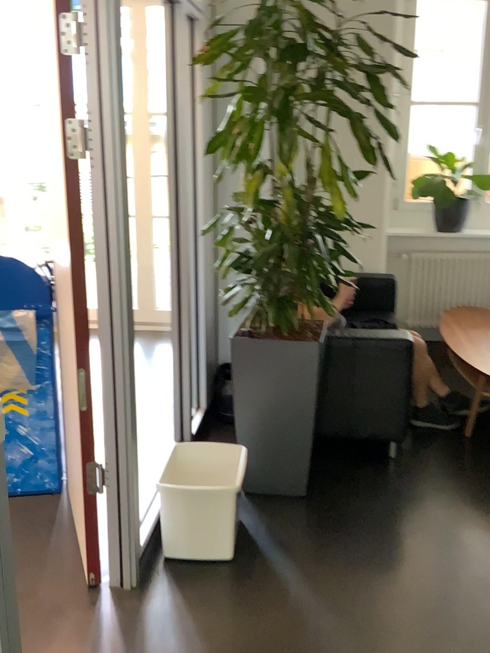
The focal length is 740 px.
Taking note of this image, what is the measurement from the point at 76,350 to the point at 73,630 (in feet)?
2.99

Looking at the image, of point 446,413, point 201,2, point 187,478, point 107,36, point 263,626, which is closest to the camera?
point 107,36

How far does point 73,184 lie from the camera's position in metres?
2.32

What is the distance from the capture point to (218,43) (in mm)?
2820

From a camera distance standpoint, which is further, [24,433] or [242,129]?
[24,433]

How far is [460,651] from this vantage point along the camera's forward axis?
7.56 feet

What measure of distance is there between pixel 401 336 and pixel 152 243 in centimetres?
127

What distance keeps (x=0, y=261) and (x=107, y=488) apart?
1.19 m

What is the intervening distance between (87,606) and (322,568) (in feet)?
2.83

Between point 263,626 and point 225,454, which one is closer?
point 263,626

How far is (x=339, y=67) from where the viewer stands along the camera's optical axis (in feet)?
9.59

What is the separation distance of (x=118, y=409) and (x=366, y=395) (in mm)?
1502

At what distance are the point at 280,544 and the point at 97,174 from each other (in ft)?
5.24

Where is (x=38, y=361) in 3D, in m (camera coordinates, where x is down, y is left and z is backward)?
(0.15, 0.88, -3.19)

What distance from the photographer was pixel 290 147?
2.87 metres

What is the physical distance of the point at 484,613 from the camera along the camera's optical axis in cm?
250

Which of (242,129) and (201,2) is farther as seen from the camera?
(201,2)

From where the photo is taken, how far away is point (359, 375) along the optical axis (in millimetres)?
3558

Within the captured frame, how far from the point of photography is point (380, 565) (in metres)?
2.79

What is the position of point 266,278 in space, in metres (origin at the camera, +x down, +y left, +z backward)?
(-0.20, -0.09, -3.08)

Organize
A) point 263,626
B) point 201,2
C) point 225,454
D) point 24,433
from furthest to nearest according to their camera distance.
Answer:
point 201,2
point 24,433
point 225,454
point 263,626

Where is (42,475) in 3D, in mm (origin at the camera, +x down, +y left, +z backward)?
(656, 893, -3280)

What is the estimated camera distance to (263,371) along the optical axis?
315cm
